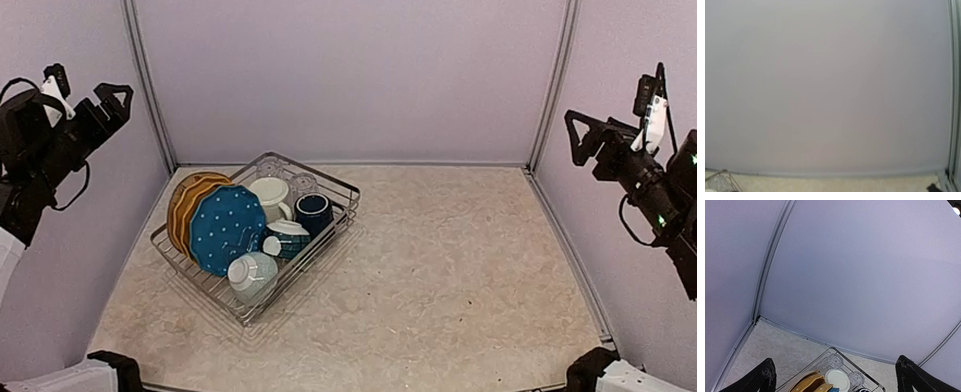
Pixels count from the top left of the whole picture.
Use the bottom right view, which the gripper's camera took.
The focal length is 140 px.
whats the distance gripper tips -> the mustard plates at (810, 382)
[inches]

About 10.7 inches from the mustard plates at (810, 382).

